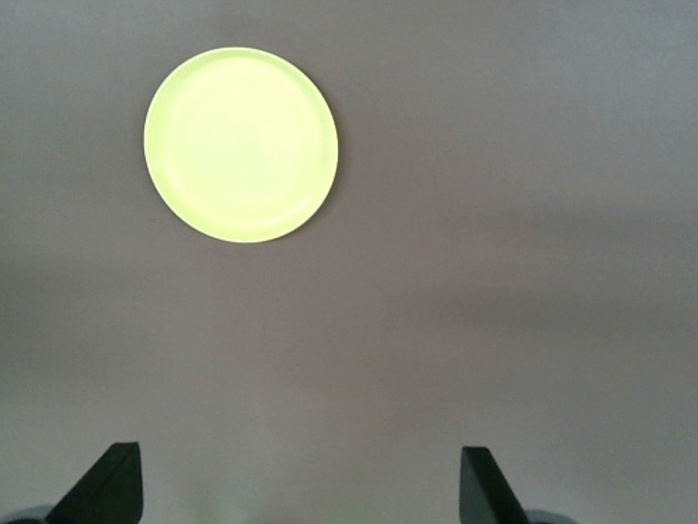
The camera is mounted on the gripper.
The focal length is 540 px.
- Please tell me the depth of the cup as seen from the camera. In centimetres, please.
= not found
- Point to the yellow plate.
= [243, 143]
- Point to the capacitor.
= no capacitor visible
- Pixel [320, 112] is how far from the camera? In centimetres, please.
= 51.1
